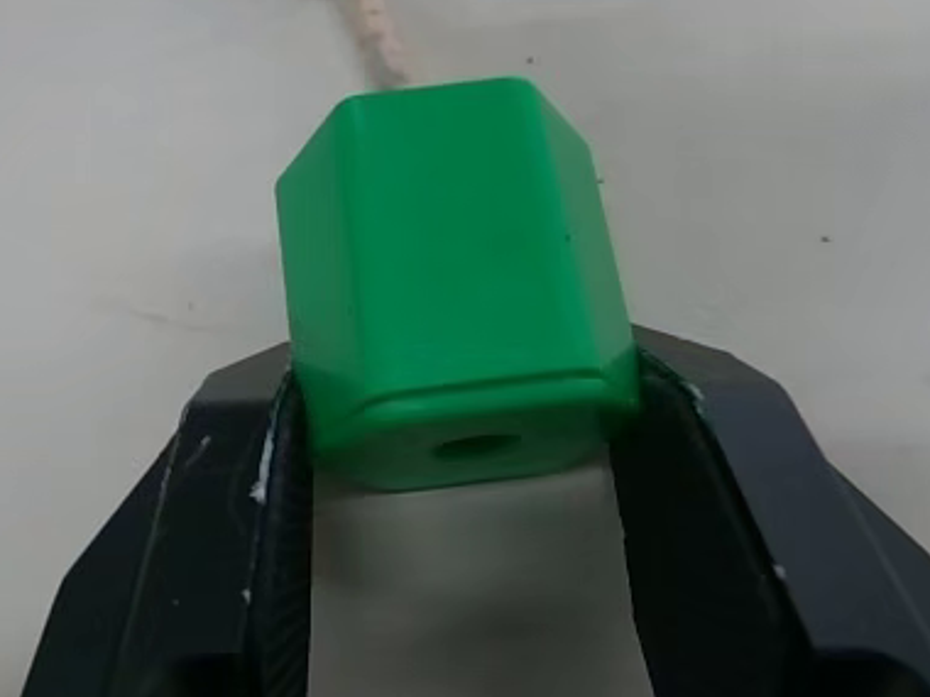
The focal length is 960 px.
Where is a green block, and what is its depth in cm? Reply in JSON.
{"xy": [458, 326], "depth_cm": 7.6}
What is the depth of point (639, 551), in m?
0.083
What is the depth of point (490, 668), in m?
0.090
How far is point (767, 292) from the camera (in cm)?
10.2
